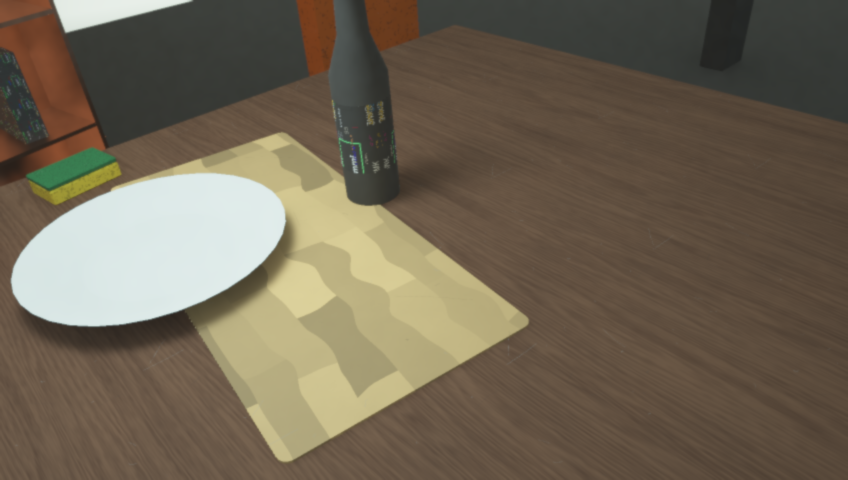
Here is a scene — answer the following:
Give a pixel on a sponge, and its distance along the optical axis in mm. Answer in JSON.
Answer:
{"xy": [74, 175], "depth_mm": 761}

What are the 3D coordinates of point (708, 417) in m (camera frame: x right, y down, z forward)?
(0.197, 0.123, 0.452)

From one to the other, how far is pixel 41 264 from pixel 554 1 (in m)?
4.155

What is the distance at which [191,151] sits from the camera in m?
0.851

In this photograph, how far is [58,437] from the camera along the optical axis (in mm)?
475

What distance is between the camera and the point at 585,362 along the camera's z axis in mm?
502

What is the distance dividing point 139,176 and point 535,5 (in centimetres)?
386.2

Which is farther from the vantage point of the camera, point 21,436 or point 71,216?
point 71,216

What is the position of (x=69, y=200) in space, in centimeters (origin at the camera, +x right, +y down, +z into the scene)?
(-41.5, -4.6, 76.5)

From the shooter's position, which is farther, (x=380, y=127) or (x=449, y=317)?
(x=380, y=127)

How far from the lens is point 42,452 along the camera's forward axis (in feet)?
1.526

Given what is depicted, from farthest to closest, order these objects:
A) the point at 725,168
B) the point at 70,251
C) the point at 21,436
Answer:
the point at 725,168, the point at 70,251, the point at 21,436

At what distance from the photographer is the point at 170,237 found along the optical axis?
67.3 cm

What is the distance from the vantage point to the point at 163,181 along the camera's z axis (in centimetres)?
73.7

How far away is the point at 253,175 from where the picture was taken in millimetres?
781

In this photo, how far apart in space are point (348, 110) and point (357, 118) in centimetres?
1.2

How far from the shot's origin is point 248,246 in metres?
0.641

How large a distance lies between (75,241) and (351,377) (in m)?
0.357
